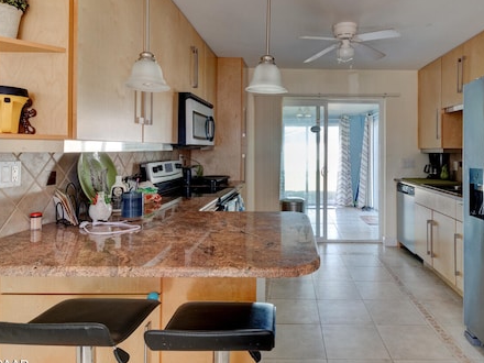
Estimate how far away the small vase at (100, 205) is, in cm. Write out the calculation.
Edges: (100, 191), (100, 221)
True size ≈ 13.6 cm
Size in pixels = 221 − 191 = 30 px
Focal length ≈ 340 px
Distance = focal length × true size ÷ size in pixels = 340 × 13.6 ÷ 30 = 154.1 cm
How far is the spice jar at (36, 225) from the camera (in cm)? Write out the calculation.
Edges: (36, 211), (36, 242)
True size ≈ 12.6 cm
Size in pixels = 242 − 211 = 31 px
Distance = focal length × true size ÷ size in pixels = 340 × 12.6 ÷ 31 = 138.2 cm
